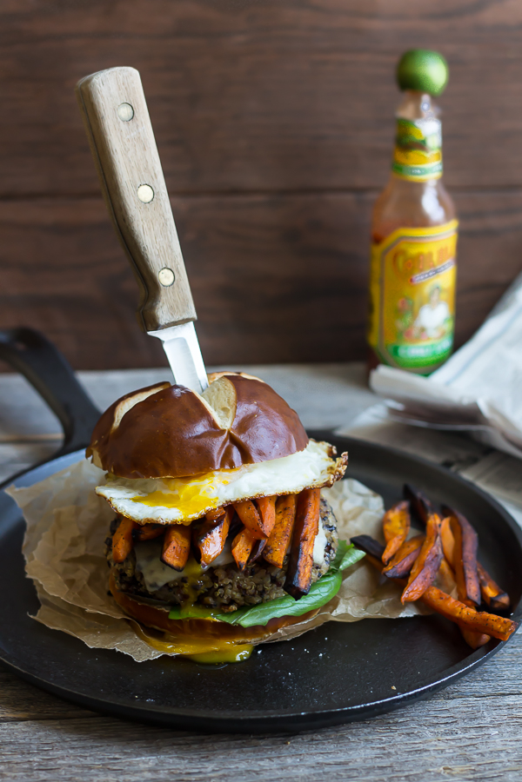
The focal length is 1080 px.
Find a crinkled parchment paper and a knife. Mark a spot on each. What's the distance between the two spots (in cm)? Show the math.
Crinkled parchment paper: at (87, 568), depth ~ 54.5 cm
Knife: at (141, 214), depth ~ 48.1 cm
Offset across the image ~ 17.3 cm
Depth offset = 54.5 - 48.1 = 6.4 cm
Total distance = sqrt(offset across the image**2 + depth offset**2) = sqrt(17.3**2 + 6.4**2) = 18.4 cm
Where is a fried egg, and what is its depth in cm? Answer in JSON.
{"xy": [219, 487], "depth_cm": 48.2}
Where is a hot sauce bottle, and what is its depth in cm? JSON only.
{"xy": [415, 231], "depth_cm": 72.1}
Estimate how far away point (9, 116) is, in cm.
76.6
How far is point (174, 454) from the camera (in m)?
0.478
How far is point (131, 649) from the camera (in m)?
0.480
